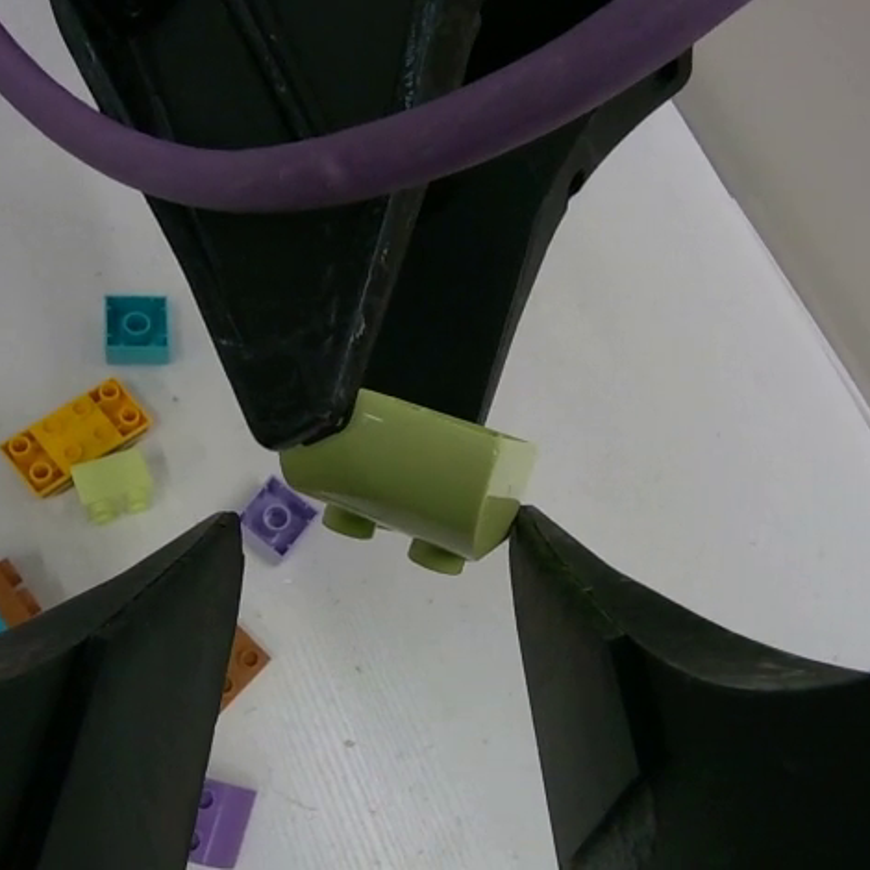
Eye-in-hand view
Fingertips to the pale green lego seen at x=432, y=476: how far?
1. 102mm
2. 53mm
2.

